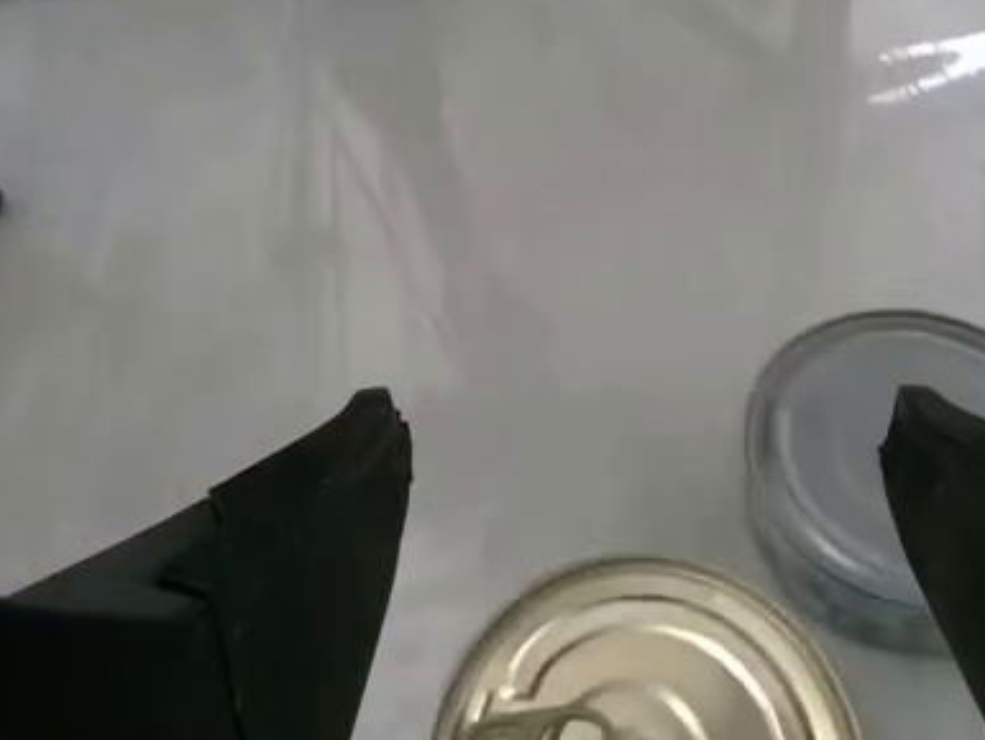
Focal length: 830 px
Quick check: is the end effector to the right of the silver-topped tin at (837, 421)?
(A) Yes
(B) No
B
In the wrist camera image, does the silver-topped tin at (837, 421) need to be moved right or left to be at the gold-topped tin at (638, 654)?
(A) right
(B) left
B
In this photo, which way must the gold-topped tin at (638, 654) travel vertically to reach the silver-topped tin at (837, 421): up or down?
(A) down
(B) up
B
